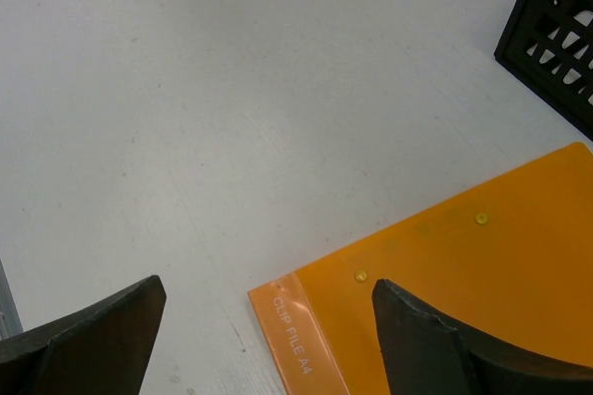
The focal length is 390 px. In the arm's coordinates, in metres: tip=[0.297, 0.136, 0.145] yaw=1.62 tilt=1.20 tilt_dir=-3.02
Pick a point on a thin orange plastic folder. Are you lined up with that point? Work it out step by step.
Thin orange plastic folder: at (504, 256)
Going straight down, the gripper lands at: (306, 322)
Offset right in the image ≈ 0.126 m
Offset up in the image ≈ 0.039 m
Image right, in the arm's axes = (cos(yaw), sin(yaw)) = (cos(1.62), sin(1.62)) = (-0.049, 0.999)
Image up, in the arm's axes = (-sin(yaw), cos(yaw)) = (-0.999, -0.049)
Move = offset right · image right + offset up · image up = 0.126 · (-0.049, 0.999) + 0.039 · (-0.999, -0.049) = (-0.045, 0.124) m
New position = tip + move = (0.297, 0.136) + (-0.045, 0.124) = (0.252, 0.260) m
Length of the move = √((-0.045)² + 0.124²) = 0.132 m
Lined up (within 0.02 m)? 0.132 ≥ 0.02, so no
